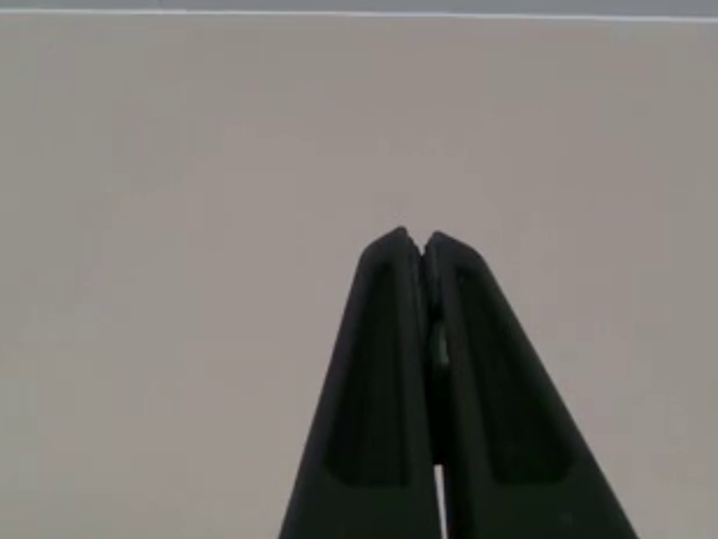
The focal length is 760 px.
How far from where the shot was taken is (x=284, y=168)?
0.512m

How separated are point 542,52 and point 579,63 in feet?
0.110

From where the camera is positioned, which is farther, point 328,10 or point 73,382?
point 328,10

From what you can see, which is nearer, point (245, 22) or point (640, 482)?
point (640, 482)

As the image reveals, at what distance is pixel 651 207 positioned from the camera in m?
0.476

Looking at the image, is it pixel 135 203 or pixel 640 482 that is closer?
pixel 640 482

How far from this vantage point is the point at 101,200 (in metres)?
0.488

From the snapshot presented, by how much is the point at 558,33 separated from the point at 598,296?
0.330 meters

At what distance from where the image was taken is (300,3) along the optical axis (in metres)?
0.770

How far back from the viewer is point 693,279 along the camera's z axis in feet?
1.400

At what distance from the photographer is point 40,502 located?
0.330 metres

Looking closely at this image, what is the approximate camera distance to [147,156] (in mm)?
524

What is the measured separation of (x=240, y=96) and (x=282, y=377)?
0.283 m

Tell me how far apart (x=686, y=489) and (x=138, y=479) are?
0.243 metres

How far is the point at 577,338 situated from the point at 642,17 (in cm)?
48.8

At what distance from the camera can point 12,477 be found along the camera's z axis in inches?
13.34

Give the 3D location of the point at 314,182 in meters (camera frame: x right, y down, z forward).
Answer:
(-0.029, -0.057, 0.500)

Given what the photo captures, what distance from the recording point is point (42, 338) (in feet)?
1.316

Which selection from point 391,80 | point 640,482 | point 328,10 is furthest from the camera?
point 328,10

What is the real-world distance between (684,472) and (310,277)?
216mm

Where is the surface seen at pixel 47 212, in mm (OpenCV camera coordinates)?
(-197, -36, 481)

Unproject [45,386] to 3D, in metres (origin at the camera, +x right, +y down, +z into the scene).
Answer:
(-0.156, 0.059, 0.376)

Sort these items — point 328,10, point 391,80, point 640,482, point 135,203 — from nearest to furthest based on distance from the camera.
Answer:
point 640,482 < point 135,203 < point 391,80 < point 328,10
